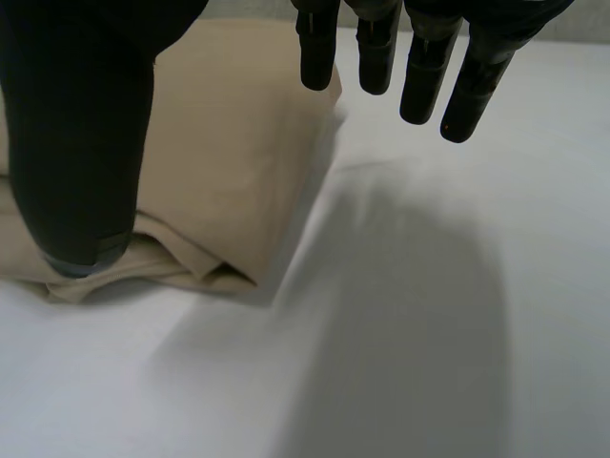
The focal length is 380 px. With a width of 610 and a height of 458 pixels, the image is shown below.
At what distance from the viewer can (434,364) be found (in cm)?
13.8

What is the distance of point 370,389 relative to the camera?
0.13 meters

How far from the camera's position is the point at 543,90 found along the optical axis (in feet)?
1.23

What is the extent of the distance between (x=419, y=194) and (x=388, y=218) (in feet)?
0.11

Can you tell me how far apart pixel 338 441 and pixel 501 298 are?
93 mm

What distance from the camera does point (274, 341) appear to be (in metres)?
0.15

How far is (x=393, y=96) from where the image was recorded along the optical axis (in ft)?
1.17

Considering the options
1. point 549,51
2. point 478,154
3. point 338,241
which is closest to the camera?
point 338,241

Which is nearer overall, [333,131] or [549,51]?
[333,131]

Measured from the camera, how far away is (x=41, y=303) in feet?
0.53

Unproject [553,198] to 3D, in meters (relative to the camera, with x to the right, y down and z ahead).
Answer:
(0.148, -0.016, 0.219)

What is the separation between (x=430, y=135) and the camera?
0.29 metres

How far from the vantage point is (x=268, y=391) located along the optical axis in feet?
0.43

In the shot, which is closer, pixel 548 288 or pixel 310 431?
pixel 310 431

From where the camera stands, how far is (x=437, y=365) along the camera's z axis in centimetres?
13.8

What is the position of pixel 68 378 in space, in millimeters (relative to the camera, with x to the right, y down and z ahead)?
(-85, 56, 136)

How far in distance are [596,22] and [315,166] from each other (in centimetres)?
57.6

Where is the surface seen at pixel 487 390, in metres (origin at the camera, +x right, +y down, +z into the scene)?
(0.065, 0.058, 0.131)

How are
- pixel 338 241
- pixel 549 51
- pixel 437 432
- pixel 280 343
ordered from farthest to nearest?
pixel 549 51, pixel 338 241, pixel 280 343, pixel 437 432

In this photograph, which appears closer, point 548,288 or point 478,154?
point 548,288

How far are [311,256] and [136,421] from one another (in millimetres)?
97

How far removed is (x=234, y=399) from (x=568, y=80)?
466 millimetres

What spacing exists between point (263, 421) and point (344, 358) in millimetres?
36
